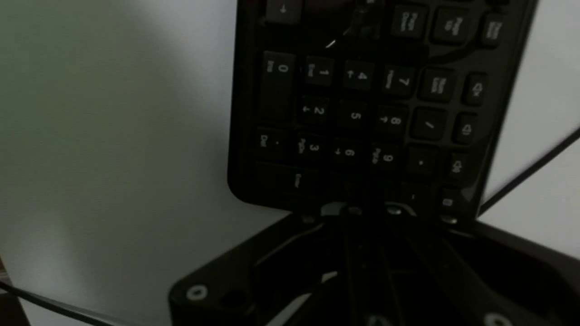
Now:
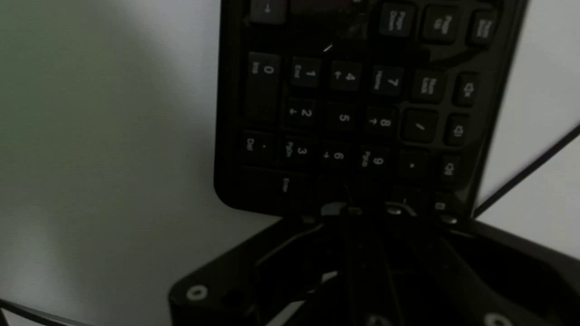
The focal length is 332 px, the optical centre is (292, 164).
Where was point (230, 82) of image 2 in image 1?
[245, 80]
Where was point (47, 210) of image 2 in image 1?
[63, 203]
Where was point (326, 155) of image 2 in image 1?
[337, 152]
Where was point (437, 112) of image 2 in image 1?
[446, 110]
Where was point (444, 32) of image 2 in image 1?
[454, 34]
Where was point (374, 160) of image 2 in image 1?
[384, 157]
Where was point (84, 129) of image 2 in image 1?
[101, 125]
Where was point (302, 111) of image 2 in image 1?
[315, 109]
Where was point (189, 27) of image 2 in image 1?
[205, 26]
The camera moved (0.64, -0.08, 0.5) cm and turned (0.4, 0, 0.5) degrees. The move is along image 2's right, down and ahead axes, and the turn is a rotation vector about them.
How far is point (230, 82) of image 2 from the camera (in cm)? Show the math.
Match in image 1: (245, 80)
Lens distortion: small
Without the rotation = (245, 80) rotated by (-0.4, 0, -0.5) degrees = (244, 83)
Parallax in x = 244 - 230 = 14 px
Pixels from centre = 244 - 292 = -48 px
Depth = (focal length × move right - pixels from centre × move ahead) / parallax = (332 × 0.64 - (-48) × 0.5) / 14 = (212.48 - (-24)) / 14 = 236.48 / 14 = 16.9 cm
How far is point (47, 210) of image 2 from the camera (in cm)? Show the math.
Match in image 1: (63, 203)
Lens distortion: small
Without the rotation = (63, 203) rotated by (-0.4, 0, -0.5) degrees = (63, 207)
Parallax in x = 63 - 47 = 16 px
Pixels from centre = 63 - 292 = -229 px
Depth = (focal length × move right - pixels from centre × move ahead) / parallax = (332 × 0.64 - (-229) × 0.5) / 16 = (212.48 - (-114.5)) / 16 = 326.98 / 16 = 20.4 cm
